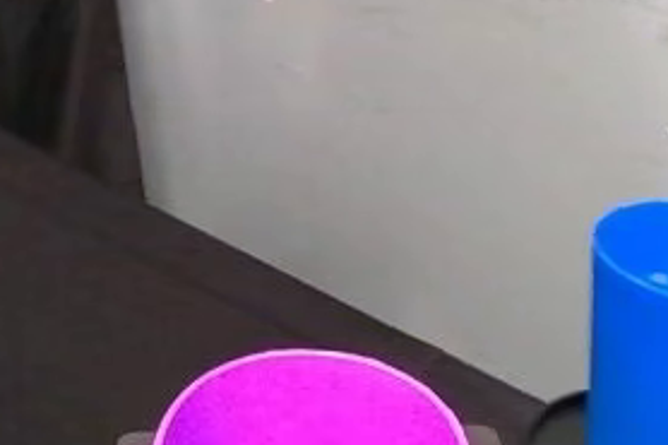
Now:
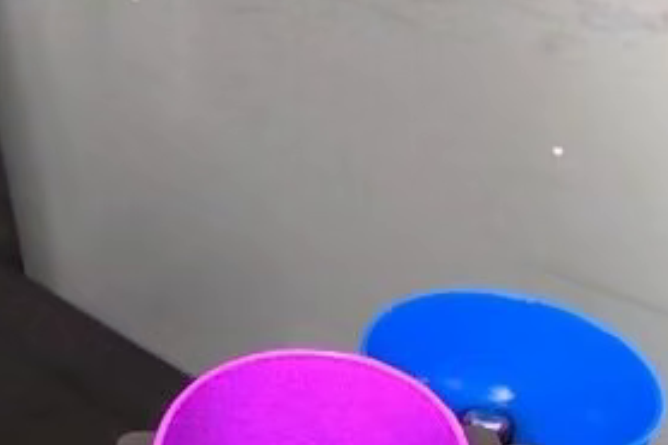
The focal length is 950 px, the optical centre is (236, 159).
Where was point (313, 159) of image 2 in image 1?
[436, 145]
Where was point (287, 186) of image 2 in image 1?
[409, 170]
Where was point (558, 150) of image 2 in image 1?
out of view
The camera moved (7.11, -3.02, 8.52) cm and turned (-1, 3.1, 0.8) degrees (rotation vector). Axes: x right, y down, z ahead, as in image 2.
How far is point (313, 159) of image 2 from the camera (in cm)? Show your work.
Match in image 1: (436, 145)
Lens distortion: small
Without the rotation = (436, 145) rotated by (1, -3.1, -0.8) degrees = (383, 126)
Parallax in x = 383 - 313 = 70 px
Pixels from centre = 383 - 236 = 147 px
Depth = (focal length · move right - pixels from centre · move ahead) / parallax = (950 · 7.11 - 147 · 8.52) / 70 = (6754.5 - 1252.44) / 70 = 5502.06 / 70 = 78.6 cm
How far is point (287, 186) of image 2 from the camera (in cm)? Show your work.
Match in image 1: (409, 170)
Lens distortion: small
Without the rotation = (409, 170) rotated by (1, -3.1, -0.8) degrees = (356, 151)
Parallax in x = 356 - 287 = 69 px
Pixels from centre = 356 - 236 = 120 px
Depth = (focal length · move right - pixels from centre · move ahead) / parallax = (950 · 7.11 - 120 · 8.52) / 69 = (6754.5 - 1022.4) / 69 = 5732.1 / 69 = 83.1 cm
